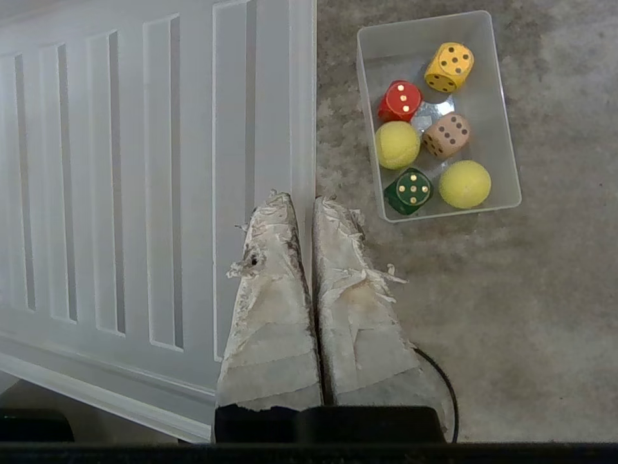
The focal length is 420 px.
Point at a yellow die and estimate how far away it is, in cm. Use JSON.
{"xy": [449, 67], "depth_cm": 57.0}
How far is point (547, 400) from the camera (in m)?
0.60
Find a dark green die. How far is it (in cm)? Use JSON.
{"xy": [409, 191], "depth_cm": 56.6}
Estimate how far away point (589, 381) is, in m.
0.60
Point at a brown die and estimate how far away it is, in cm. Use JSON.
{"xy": [445, 136], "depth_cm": 56.9}
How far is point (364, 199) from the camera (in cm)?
62.5
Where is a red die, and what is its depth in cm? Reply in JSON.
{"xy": [400, 101], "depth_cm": 57.2}
